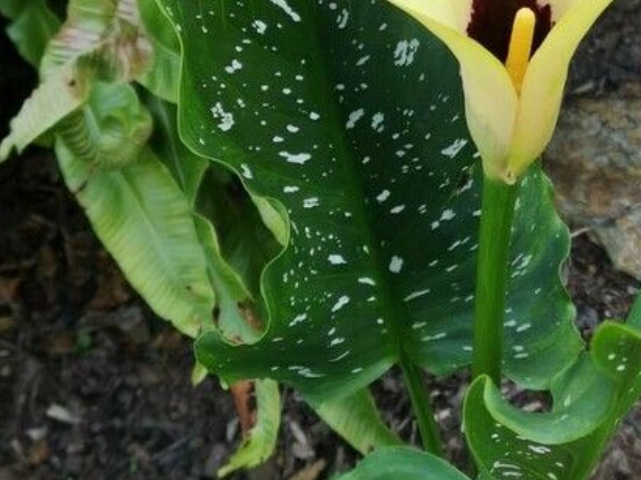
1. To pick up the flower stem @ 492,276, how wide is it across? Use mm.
9 millimetres
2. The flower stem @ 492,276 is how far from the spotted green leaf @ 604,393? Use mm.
54 millimetres
